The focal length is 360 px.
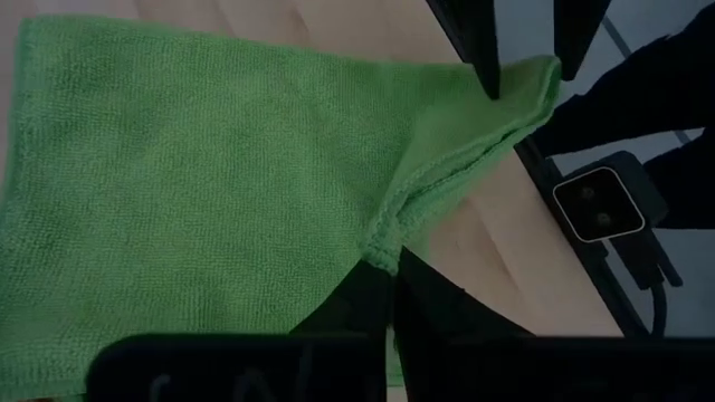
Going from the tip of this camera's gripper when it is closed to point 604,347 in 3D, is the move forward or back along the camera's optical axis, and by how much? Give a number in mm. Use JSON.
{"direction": "back", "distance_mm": 75}

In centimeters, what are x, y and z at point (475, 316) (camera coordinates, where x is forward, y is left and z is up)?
(6.4, -2.1, -2.0)

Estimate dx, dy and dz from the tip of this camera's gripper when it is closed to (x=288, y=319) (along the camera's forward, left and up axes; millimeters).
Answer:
(64, 45, -36)

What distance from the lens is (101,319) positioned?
15.0 cm

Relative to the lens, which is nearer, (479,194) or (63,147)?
(63,147)

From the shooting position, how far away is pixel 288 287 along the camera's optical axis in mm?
179

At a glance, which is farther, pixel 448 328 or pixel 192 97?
pixel 192 97

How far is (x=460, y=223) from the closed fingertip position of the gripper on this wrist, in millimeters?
127

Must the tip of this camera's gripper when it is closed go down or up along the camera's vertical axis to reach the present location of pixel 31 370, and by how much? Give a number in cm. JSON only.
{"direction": "down", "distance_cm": 4.4}

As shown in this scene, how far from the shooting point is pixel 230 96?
0.20 m

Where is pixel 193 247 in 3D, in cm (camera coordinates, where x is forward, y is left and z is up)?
(17.1, 7.9, -2.0)

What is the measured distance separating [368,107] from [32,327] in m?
0.19

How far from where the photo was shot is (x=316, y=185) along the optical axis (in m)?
0.20

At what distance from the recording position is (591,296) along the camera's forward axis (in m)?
0.24

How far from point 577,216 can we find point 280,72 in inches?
8.10

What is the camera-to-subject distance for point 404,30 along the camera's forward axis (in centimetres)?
26.0

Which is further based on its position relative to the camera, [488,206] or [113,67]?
[488,206]

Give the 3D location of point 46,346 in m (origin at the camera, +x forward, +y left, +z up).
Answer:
(0.141, 0.124, -0.056)

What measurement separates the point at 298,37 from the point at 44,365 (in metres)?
0.21

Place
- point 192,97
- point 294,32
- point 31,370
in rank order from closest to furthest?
point 31,370 → point 192,97 → point 294,32

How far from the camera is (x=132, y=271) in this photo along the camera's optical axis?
160 millimetres

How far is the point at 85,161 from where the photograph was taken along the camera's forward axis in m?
0.17

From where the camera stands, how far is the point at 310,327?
0.06 meters

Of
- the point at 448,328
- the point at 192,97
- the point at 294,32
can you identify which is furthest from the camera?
the point at 294,32

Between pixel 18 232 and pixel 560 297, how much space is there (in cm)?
28.8

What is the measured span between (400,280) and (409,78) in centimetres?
17.7

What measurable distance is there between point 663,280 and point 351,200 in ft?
0.64
